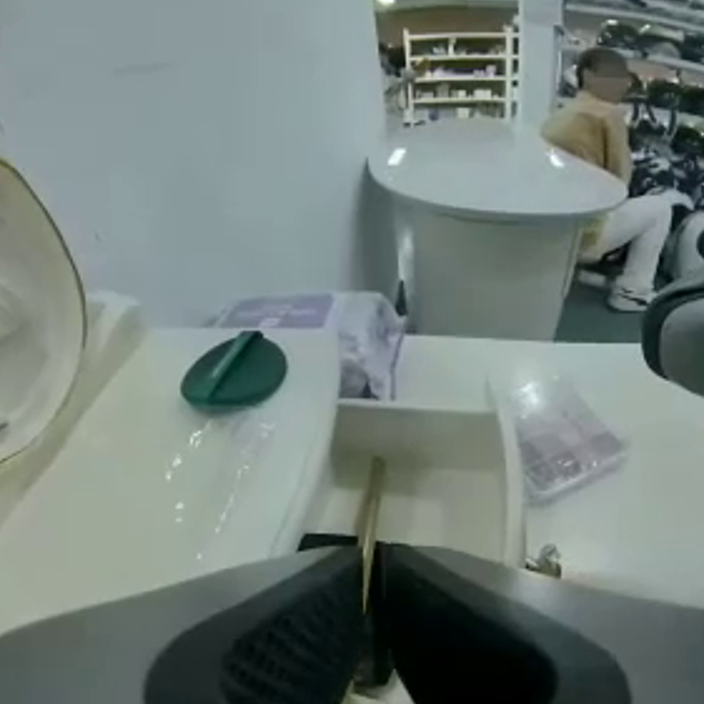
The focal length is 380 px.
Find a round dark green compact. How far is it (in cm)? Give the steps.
Position in the image: (236, 374)
Edges: (184, 400), (283, 351)
Span in pixels = √((283 - 184)² + (400 - 351)²) = 110 px
Actual span ≈ 5.5 cm
Distance = focal length · actual span / span in pixels = 380 · 5.5 / 110 = 19.0 cm
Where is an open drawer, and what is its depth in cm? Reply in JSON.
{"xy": [432, 447], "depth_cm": 21.7}
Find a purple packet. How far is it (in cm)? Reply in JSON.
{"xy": [367, 344], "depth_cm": 26.0}
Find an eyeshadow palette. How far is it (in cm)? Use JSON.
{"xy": [567, 437], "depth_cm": 24.6}
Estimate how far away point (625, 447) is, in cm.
23.7
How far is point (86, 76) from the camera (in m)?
0.18
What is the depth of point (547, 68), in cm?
234.5
